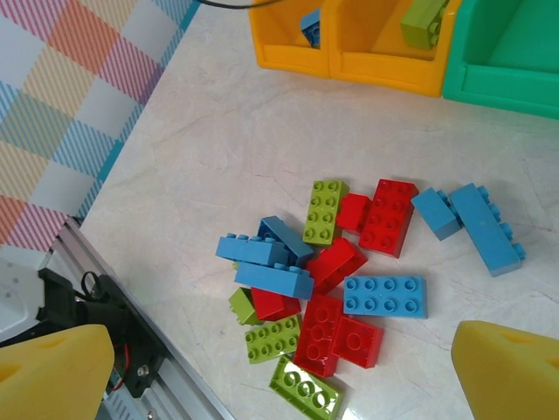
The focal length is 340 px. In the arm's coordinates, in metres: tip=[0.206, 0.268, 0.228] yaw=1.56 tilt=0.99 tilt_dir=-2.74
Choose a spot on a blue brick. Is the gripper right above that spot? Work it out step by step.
Blue brick: pixel (311, 22)
Spot straight below the gripper: (430, 352)
Error right in the image ~ -0.061 m
Error up in the image ~ 0.360 m
Image right, in the arm's axes = (cos(yaw), sin(yaw)) = (cos(1.56), sin(1.56)) = (0.011, 1.000)
Image up, in the arm's axes = (-sin(yaw), cos(yaw)) = (-1.000, 0.011)
Move = error right * image right + error up * image up = -0.061 * (0.011, 1.000) + 0.360 * (-1.000, 0.011) = (-0.361, -0.057) m
Target = tip + move = (0.206, 0.268) + (-0.361, -0.057) = (-0.155, 0.211) m
Distance to move = sqrt((-0.361)**2 + (-0.057)**2) = 0.365 m
Lined up (within 0.02 m)? 0.365 >= 0.02, so no
